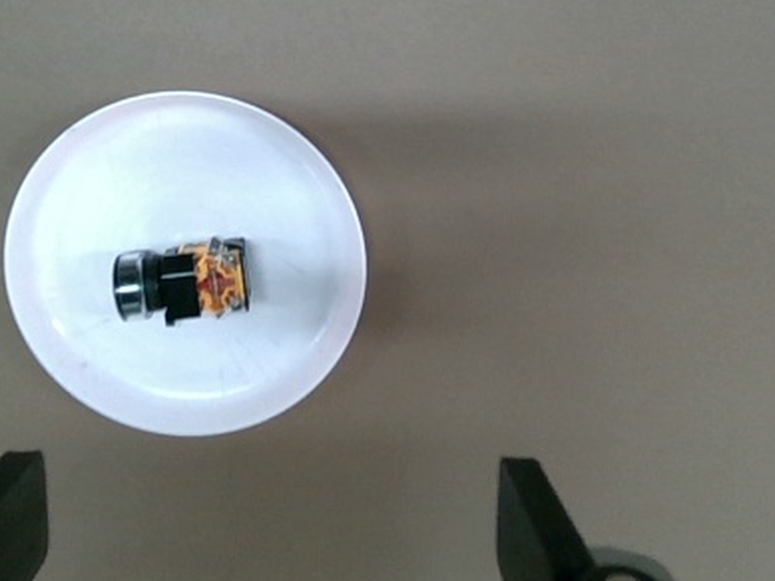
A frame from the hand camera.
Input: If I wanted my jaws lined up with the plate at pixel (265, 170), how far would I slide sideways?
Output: Best guess: 2.0 cm left.
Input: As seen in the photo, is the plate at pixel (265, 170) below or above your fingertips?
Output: The plate at pixel (265, 170) appears above the fingertips in the photo.
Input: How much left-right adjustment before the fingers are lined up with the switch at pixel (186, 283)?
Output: 5.8 cm left, roughly.
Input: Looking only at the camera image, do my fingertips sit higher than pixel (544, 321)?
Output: No.
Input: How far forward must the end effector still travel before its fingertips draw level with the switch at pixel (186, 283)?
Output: Approx. 22.1 cm.
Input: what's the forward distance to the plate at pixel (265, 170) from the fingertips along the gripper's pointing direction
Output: Estimated 24.5 cm.
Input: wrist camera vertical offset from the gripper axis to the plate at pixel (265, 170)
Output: Around 4.5 cm up, I think.
